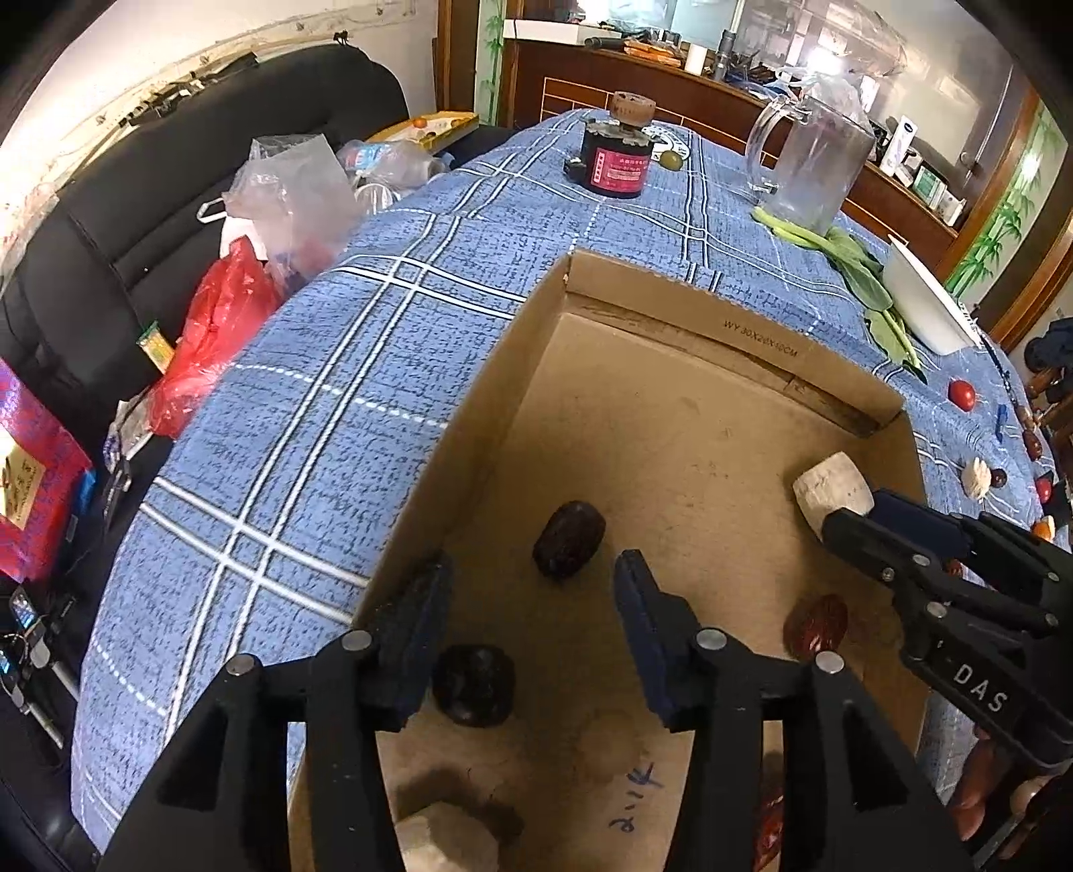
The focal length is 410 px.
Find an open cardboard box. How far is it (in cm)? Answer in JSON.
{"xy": [738, 316], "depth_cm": 16.9}
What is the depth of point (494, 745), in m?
0.11
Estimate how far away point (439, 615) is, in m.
0.09
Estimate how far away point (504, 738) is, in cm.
10.8
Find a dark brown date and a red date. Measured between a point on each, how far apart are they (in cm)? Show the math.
Dark brown date: at (569, 538), depth ≈ 12.8 cm
Red date: at (817, 624), depth ≈ 11.8 cm
Offset in the image plane ≈ 10.2 cm
Depth offset = 12.8 − 11.8 = 1.0 cm
Distance = √(offset in the image plane² + depth offset²) = √(10.2² + 1.0²) = 10.2 cm
